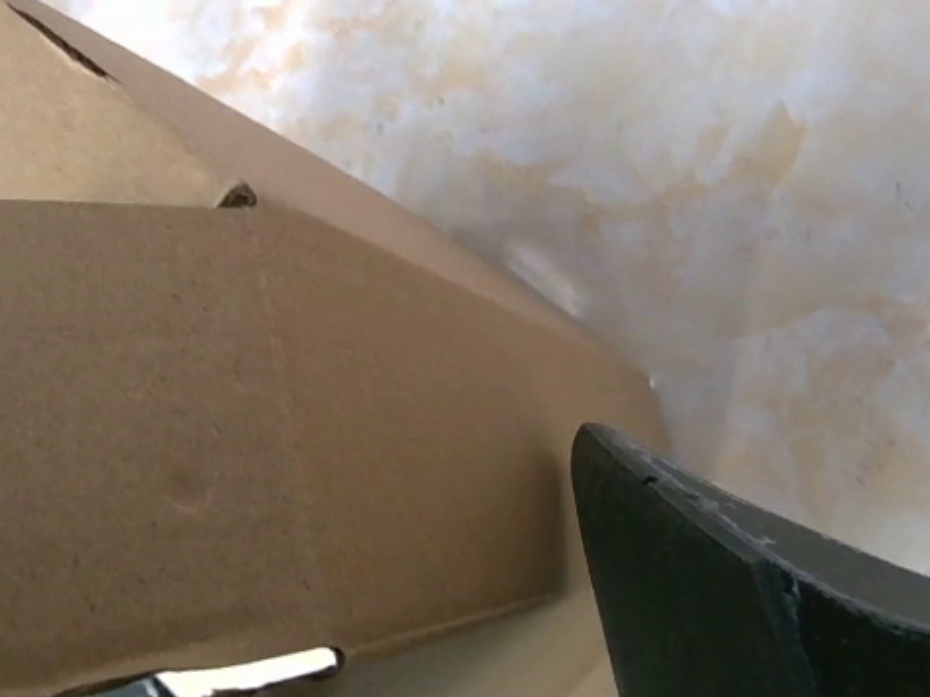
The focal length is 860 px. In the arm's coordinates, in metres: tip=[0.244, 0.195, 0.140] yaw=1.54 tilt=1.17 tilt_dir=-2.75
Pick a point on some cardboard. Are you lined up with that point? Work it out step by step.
Cardboard: at (226, 405)
Spot straight below the gripper: (640, 437)
Gap right in the image ≈ 0.036 m, after correcting for the viewing angle (in raw pixels, the point is left of the landing spot)
Gap up in the image ≈ 0.004 m
Image right, in the arm's axes = (cos(yaw), sin(yaw)) = (cos(1.54), sin(1.54)) = (0.031, 1.000)
Image up, in the arm's axes = (-sin(yaw), cos(yaw)) = (-1.000, 0.031)
Move = gap right × image right + gap up × image up = 0.036 × (0.031, 1.000) + 0.004 × (-1.000, 0.031) = (-0.003, 0.036) m
New position = tip + move = (0.244, 0.195) + (-0.003, 0.036) = (0.241, 0.231) m
Length of the move = √((-0.003)² + 0.036²) = 0.036 m
Lined up (within 0.02 m)? 0.036 ≥ 0.02, so no
